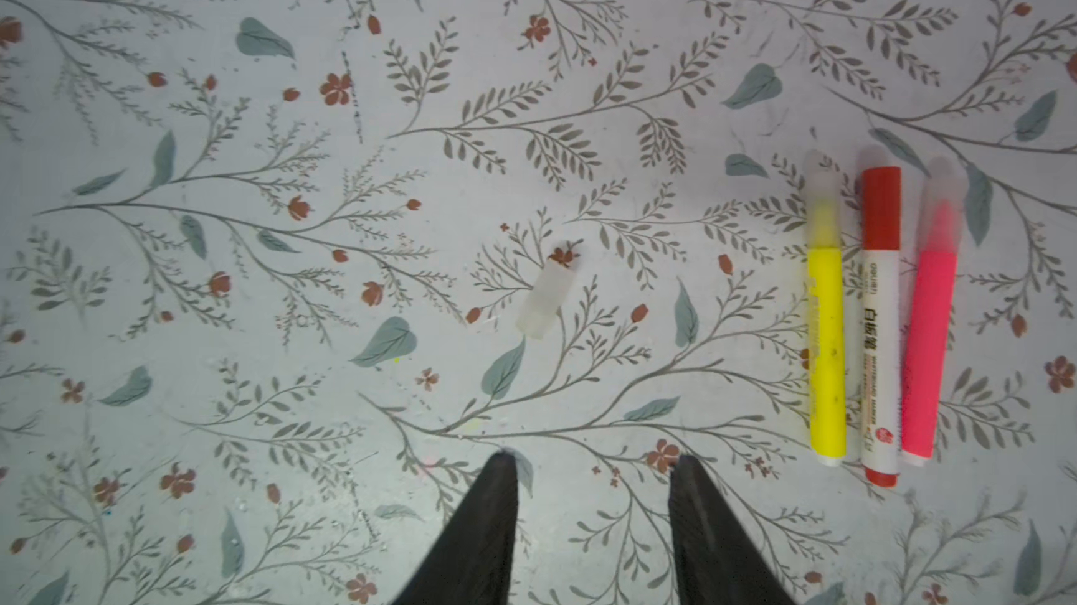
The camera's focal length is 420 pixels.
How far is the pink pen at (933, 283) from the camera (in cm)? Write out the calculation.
Actual size: about 14.4 cm
Edges: (913, 464), (947, 159)
Size in pixels = sqrt((947 - 913)^2 + (464 - 159)^2) = 307 px
Depth = focal length * actual size / size in pixels = 420 * 14.4 / 307 = 19.7 cm
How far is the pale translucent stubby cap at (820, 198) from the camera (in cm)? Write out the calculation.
Actual size: about 4.7 cm
Edges: (820, 152), (822, 247)
Size in pixels = sqrt((822 - 820)^2 + (247 - 152)^2) = 95 px
Depth = focal length * actual size / size in pixels = 420 * 4.7 / 95 = 20.8 cm
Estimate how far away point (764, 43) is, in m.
0.219
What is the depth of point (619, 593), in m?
0.210
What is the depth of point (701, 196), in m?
0.216
